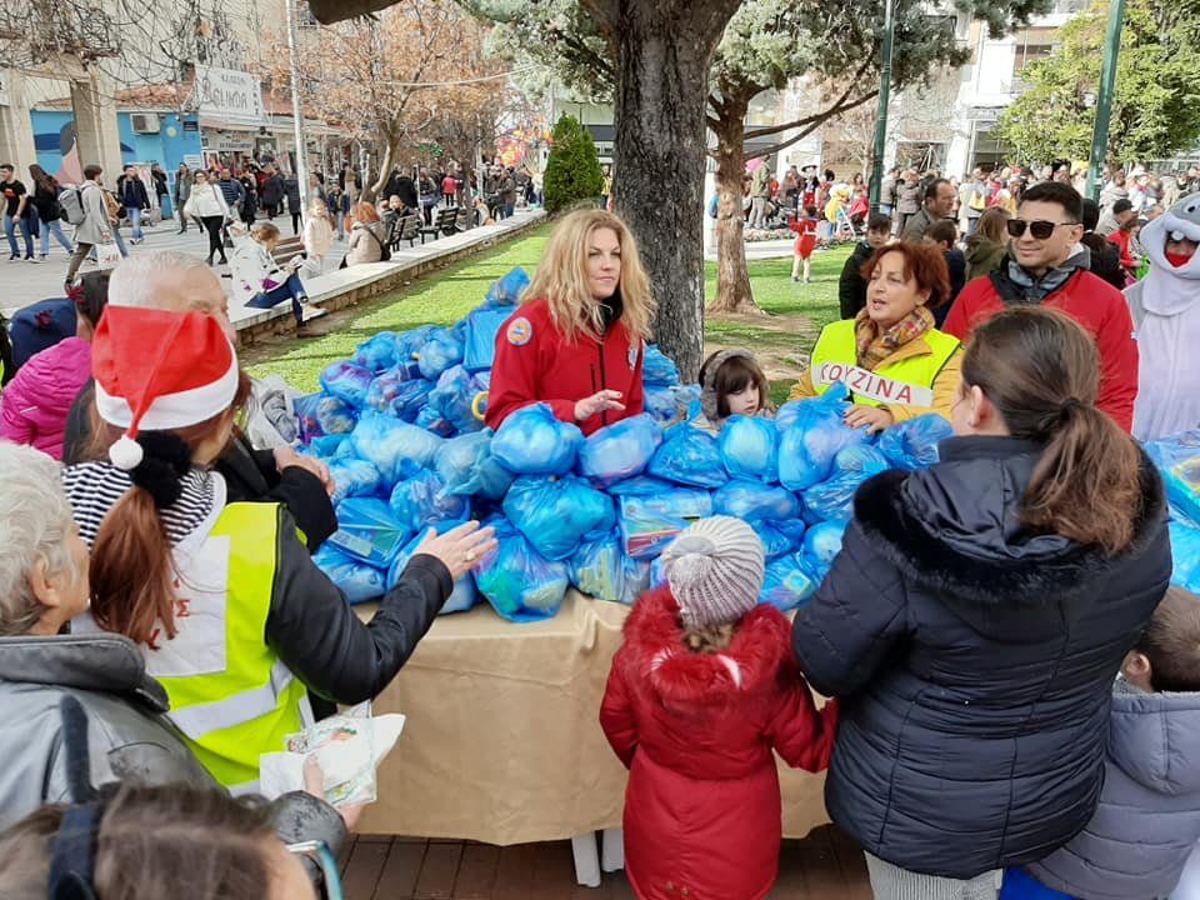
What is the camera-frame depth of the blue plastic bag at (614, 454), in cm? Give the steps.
Opposite edges: (576, 468), (661, 434)
True span across the view ~ 25.4 cm
Span in the image = sqrt((661 - 576)**2 + (468 - 434)**2) = 92 px
Focal length ~ 900 px
Depth = focal length * true span / span in the image = 900 * 25.4 / 92 = 248.5 cm
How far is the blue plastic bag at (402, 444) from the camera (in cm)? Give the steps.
Opposite edges: (356, 424), (429, 464)
True span across the view ~ 25.9 cm
Span in the image = sqrt((429 - 356)**2 + (464 - 424)**2) = 83 px
Depth = focal length * true span / span in the image = 900 * 25.9 / 83 = 280.8 cm
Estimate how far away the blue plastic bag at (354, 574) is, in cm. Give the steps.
Opposite edges: (313, 556), (386, 592)
True span across the view ~ 22.6 cm
Span in the image = sqrt((386 - 313)**2 + (592 - 556)**2) = 81 px
Depth = focal length * true span / span in the image = 900 * 22.6 / 81 = 251.1 cm
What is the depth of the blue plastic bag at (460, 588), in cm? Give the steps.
Opposite edges: (442, 521), (442, 615)
True span across the view ~ 26.1 cm
Span in the image = 615 - 521 = 94 px
Depth = focal length * true span / span in the image = 900 * 26.1 / 94 = 249.9 cm
